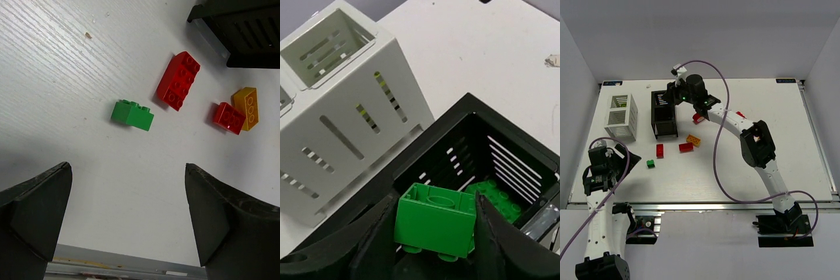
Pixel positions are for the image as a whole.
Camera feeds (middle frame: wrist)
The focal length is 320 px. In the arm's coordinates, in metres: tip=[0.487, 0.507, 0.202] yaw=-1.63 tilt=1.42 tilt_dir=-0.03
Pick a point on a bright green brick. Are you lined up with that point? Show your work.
Bright green brick: at (432, 230)
Spot straight below the gripper: (436, 202)
Gap right in the picture: about 0.002 m
Gap up in the picture: about -0.019 m
Picture right, in the arm's axes = (cos(yaw), sin(yaw)) = (cos(-1.63), sin(-1.63)) = (-0.059, -0.998)
Picture up, in the arm's axes = (-sin(yaw), cos(yaw)) = (0.998, -0.059)
Move = gap right * picture right + gap up * picture up = 0.002 * (-0.059, -0.998) + (-0.019) * (0.998, -0.059) = (-0.019, -0.001) m
Target = tip + move = (0.487, 0.507) + (-0.019, -0.001) = (0.468, 0.506) m
Distance to move = sqrt((-0.019)^2 + (-0.001)^2) = 0.019 m
Lined up (within 0.02 m)? 0.019 < 0.02, so yes
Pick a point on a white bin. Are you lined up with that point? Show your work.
White bin: at (346, 123)
Spot straight below the gripper: (436, 202)
Gap right in the picture: about -0.113 m
Gap up in the picture: about 0.125 m
Picture right, in the arm's axes = (cos(yaw), sin(yaw)) = (cos(-1.63), sin(-1.63)) = (-0.059, -0.998)
Picture up, in the arm's axes = (-sin(yaw), cos(yaw)) = (0.998, -0.059)
Move = gap right * picture right + gap up * picture up = -0.113 * (-0.059, -0.998) + 0.125 * (0.998, -0.059) = (0.131, 0.105) m
Target = tip + move = (0.487, 0.507) + (0.131, 0.105) = (0.618, 0.612) m
Distance to move = sqrt(0.131^2 + 0.105^2) = 0.168 m
Lined up (within 0.02 m)? 0.168 >= 0.02, so no
